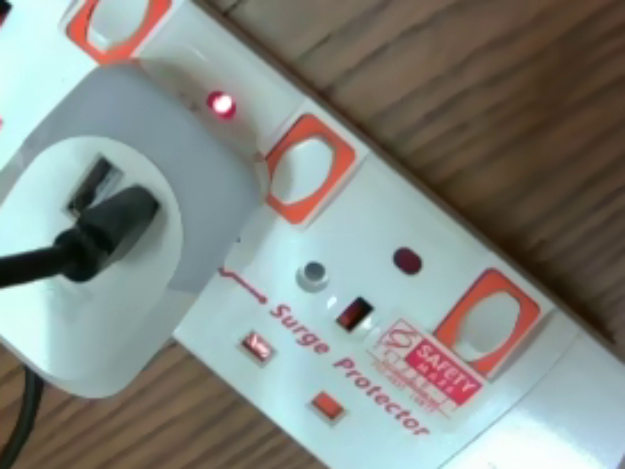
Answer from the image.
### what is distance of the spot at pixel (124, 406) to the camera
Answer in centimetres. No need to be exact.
22

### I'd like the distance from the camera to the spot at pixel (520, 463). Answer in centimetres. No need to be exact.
18

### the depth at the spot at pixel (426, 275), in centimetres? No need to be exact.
17

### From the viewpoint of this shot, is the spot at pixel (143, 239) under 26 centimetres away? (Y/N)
Y

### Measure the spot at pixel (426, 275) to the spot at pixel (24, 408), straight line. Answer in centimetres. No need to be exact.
13

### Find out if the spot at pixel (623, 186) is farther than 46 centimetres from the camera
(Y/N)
N

